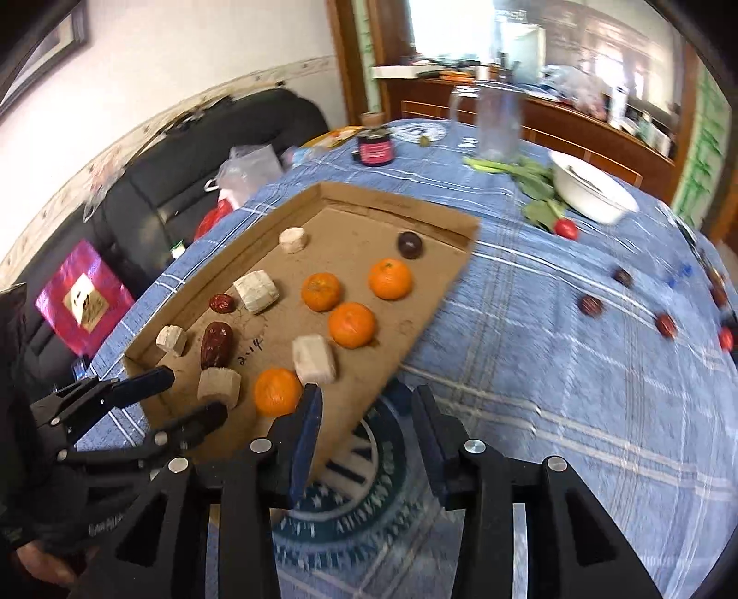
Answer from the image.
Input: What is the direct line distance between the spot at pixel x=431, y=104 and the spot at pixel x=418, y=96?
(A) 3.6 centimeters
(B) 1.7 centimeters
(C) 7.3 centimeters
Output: C
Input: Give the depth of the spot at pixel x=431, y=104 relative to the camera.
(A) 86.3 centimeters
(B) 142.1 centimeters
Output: A
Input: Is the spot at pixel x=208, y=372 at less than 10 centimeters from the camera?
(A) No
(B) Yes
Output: A
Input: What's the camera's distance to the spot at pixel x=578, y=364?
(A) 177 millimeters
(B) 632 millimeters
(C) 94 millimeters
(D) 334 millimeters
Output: A
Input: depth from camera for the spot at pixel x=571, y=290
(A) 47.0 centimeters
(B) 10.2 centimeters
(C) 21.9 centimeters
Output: C
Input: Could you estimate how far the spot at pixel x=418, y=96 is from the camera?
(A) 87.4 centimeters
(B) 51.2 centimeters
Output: A
